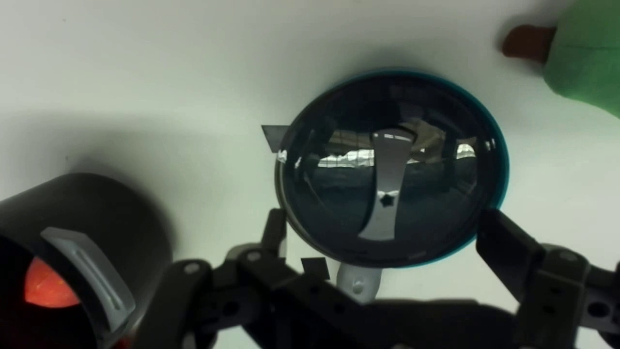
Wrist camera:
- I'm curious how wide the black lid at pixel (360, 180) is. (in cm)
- 11.3 cm
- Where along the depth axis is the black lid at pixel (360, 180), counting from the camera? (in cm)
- 17.9 cm
